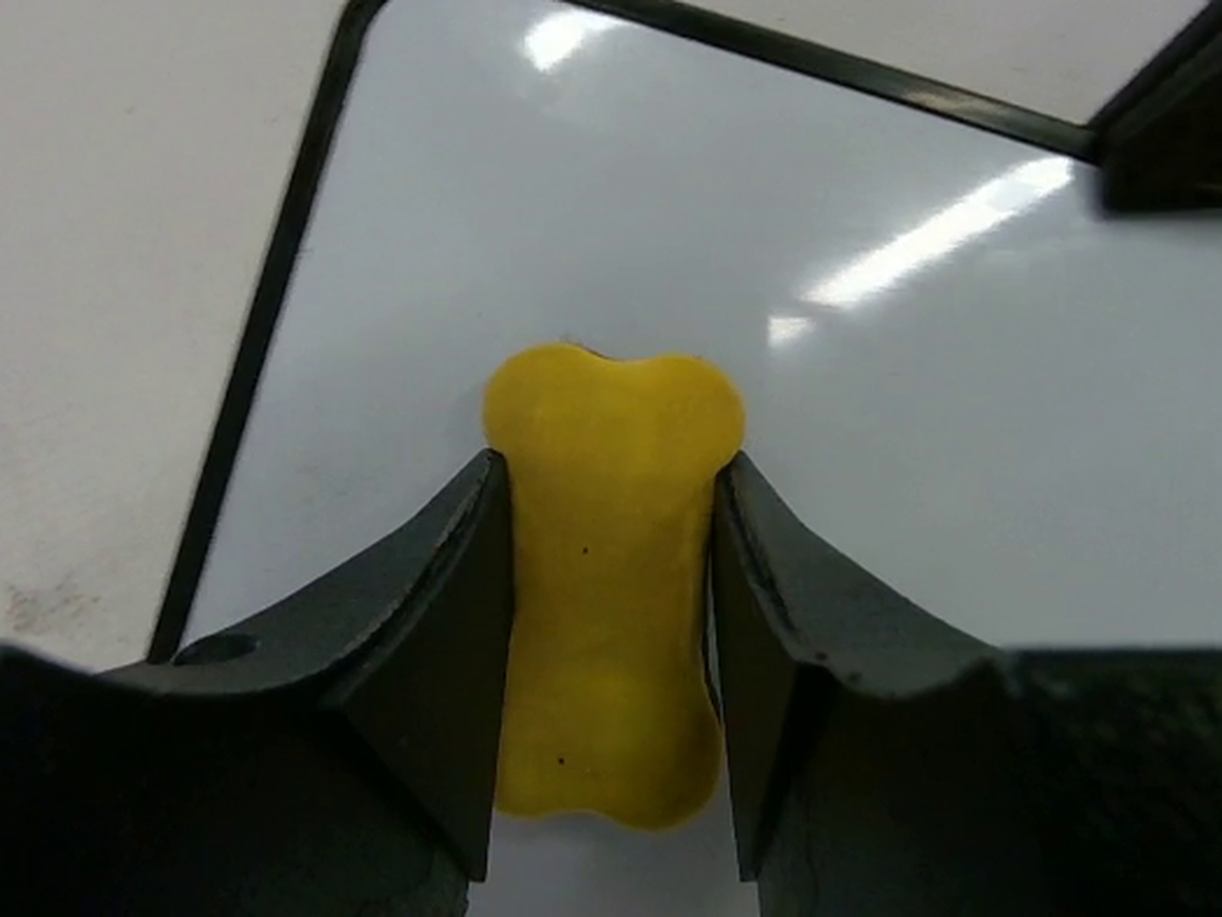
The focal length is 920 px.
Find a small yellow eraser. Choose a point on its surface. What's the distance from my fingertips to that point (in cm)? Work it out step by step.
Where the fingertips would meet: pixel (619, 473), depth ≈ 14.9 cm
Small yellow eraser: pixel (609, 556), depth ≈ 13.6 cm
Ahead = object depth − fingertip depth = 13.6 − 14.9 = -1.3 cm
Right of the fingertips ≈ -0.1 cm
Down from the fingertips ≈ 1.1 cm
Distance = √(ahead² + right² + down²) = √((-1.3)² + (-0.1)² + 1.1²) = 1.7 cm
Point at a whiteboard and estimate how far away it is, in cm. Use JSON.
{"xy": [959, 428], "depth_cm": 15.9}
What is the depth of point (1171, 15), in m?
0.51
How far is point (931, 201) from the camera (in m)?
0.16
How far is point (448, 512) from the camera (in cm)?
11.4
